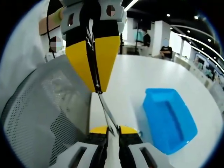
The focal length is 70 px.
How far is the spot at (174, 63) located from the smooth blue rectangular container at (169, 119)?
(A) 93.2 cm
(B) 63.7 cm
(C) 29.7 cm
(D) 43.5 cm
Answer: (A) 93.2 cm
How far away does the smooth blue rectangular container at (169, 119) sit from the point where this was shot?
(A) 45.6 cm
(B) 26.8 cm
(C) 15.8 cm
(D) 77.5 cm
Answer: (C) 15.8 cm
Find the distance between the spot at (112, 128) and the camera.
(A) 11.0 cm
(B) 15.5 cm
Answer: (B) 15.5 cm
Not the pixel distance, the real one: how far is the spot at (112, 128) from the spot at (61, 85)?
(A) 5.7 cm
(B) 9.9 cm
(C) 17.2 cm
(D) 30.0 cm
Answer: (C) 17.2 cm
What is the distance between the camera and the spot at (128, 138)?
(A) 6.7 cm
(B) 13.5 cm
Answer: (A) 6.7 cm
i need the depth for the spot at (128, 66)
(A) 68.2 cm
(B) 42.8 cm
Answer: (B) 42.8 cm
Give me the range from the camera to the spot at (61, 85).
(A) 60.7 cm
(B) 8.8 cm
(C) 31.9 cm
(D) 16.8 cm
Answer: (D) 16.8 cm
depth from camera for the spot at (137, 123)
(A) 35.8 cm
(B) 16.3 cm
(C) 24.2 cm
(D) 11.0 cm
Answer: (B) 16.3 cm
